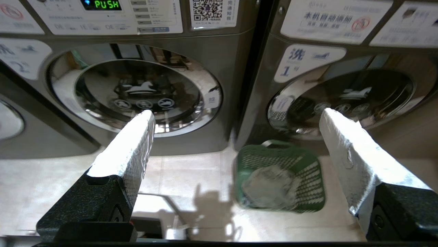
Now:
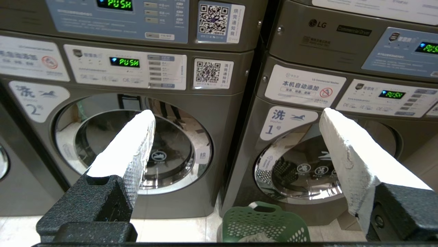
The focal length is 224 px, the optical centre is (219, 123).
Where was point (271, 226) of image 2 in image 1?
[285, 158]
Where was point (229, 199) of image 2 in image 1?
[243, 134]
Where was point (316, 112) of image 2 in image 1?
[344, 49]
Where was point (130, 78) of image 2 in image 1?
[113, 24]
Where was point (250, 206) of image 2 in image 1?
[264, 144]
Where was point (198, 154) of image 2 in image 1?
[207, 99]
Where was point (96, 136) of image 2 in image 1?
[96, 88]
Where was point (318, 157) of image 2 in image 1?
[339, 95]
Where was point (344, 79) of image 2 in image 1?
[389, 4]
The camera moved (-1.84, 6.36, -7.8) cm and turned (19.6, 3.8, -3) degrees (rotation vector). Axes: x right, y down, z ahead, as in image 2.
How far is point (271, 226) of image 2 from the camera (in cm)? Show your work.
Match in image 1: (285, 158)
Lens distortion: small
Corrected for the turn = (285, 158) rotated by (-19.6, -3.8, 3) degrees = (272, 247)
Shift in y = 247 − 226 = 21 px
Pixels from centre = 247 − 123 = 124 px
Depth = (focal length × move down − pixels from centre × move ahead) ÷ shift = (224 × 6.36 − 124 × (-7.8)) ÷ 21 = (1424.64 − (-967.2)) ÷ 21 = 2391.84 ÷ 21 = 113.9 cm
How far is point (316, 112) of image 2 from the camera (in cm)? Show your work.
Match in image 1: (344, 49)
Lens distortion: small
Corrected for the turn = (344, 49) rotated by (-19.6, -3.8, 3) degrees = (322, 135)
Shift in y = 135 − 112 = 23 px
Pixels from centre = 135 − 123 = 12 px
Depth = (focal length × move down − pixels from centre × move ahead) ÷ shift = (224 × 6.36 − 12 × (-7.8)) ÷ 23 = (1424.64 − (-93.6)) ÷ 23 = 1518.24 ÷ 23 = 66.0 cm
